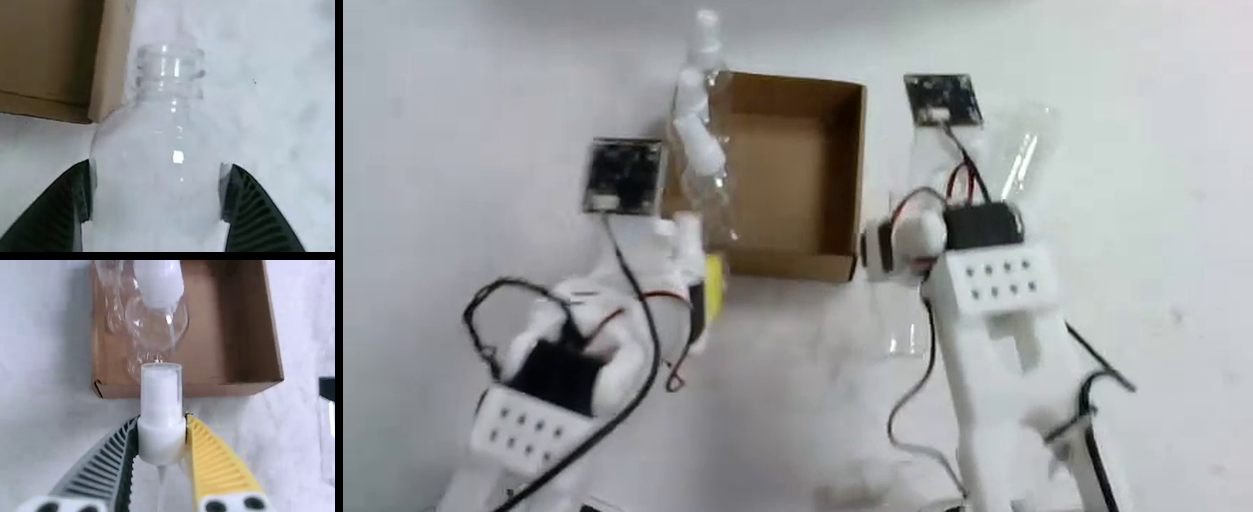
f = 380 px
If I drew a straight line from point column 32, row 174 to point column 245, row 163, how long would it be? Give it in centimeters.
Answer: Roughly 11.5 cm.
If I drew a straight line from point column 42, row 46 to point column 43, row 232, how long would it be? Give it in centimeters.
Answer: Roughly 12.2 cm.
If I drew a straight line from point column 34, row 3 to point column 78, row 159, how long would it be? Give it in centimeters.
Answer: Roughly 8.2 cm.
Depth reading at point column 232, row 103? Give it in centimeters.
Answer: The depth is 19.9 cm.
the depth at point column 245, row 163? Give it in centimeters.
Answer: 20.1 cm.
How far away does point column 42, row 46 sit from the point where this was shot? Give it in centimeters.
Answer: Looks like 19.6 cm.
Compute the depth of point column 43, row 232 in camera coordinates. Give it in centimeters.
Answer: I'd say 10.0 cm.
